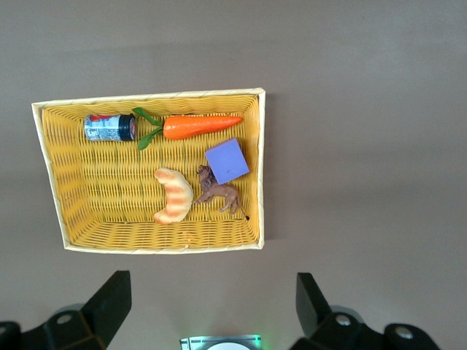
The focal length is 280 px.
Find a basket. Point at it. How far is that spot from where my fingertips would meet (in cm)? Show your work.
Where the fingertips would meet: pixel (216, 278), depth ≈ 16.4 cm
Basket: pixel (107, 192), depth ≈ 57.4 cm
Ahead = object depth - fingertip depth = 57.4 - 16.4 = 41.0 cm
Right of the fingertips ≈ -25.0 cm
Down from the fingertips ≈ -2.6 cm
Distance = sqrt(ahead^2 + right^2 + down^2) = sqrt(41.0^2 + (-25.0)^2 + (-2.6)^2) = 48.1 cm
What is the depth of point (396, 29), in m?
0.492
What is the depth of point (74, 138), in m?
0.538
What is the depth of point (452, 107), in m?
0.524
